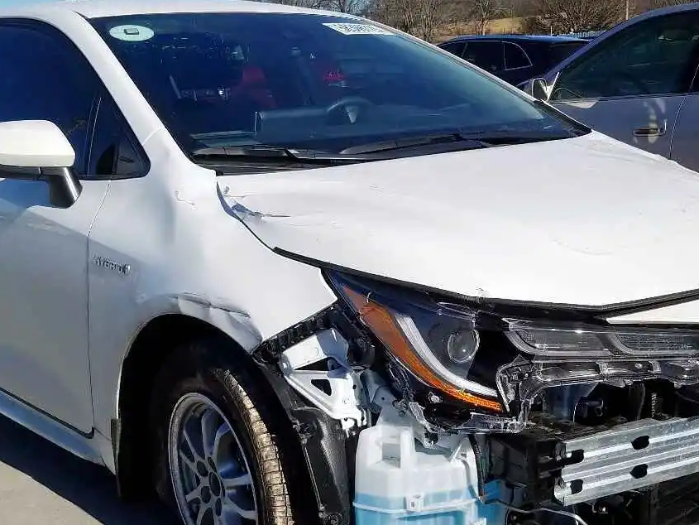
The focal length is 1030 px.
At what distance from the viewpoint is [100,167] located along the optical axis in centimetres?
319

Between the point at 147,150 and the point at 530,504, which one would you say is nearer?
the point at 530,504

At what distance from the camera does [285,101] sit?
3403 millimetres

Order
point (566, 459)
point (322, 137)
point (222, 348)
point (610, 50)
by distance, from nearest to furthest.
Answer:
point (566, 459), point (222, 348), point (322, 137), point (610, 50)

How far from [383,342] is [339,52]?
176 cm

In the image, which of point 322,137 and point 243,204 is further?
point 322,137

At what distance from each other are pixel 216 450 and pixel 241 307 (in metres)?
0.50

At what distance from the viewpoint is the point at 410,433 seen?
2.31 meters

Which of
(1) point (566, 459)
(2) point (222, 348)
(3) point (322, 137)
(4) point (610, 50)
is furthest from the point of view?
(4) point (610, 50)

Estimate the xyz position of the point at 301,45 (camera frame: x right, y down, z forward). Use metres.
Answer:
(-0.17, -0.78, 3.74)

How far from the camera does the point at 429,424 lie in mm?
2274

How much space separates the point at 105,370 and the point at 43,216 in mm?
580

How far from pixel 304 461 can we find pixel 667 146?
4.30 metres

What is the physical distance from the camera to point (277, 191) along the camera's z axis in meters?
2.86

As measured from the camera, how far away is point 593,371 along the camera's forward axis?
2278mm

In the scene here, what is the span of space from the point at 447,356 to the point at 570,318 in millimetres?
293

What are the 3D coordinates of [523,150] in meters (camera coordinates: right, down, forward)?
(0.56, -0.36, 3.34)

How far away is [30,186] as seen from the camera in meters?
3.38

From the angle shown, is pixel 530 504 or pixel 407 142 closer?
pixel 530 504

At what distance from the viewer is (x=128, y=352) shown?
296cm

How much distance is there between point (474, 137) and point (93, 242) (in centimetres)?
128

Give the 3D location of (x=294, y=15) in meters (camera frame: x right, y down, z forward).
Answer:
(-0.22, -0.96, 4.02)

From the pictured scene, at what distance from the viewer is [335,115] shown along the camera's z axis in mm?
3397
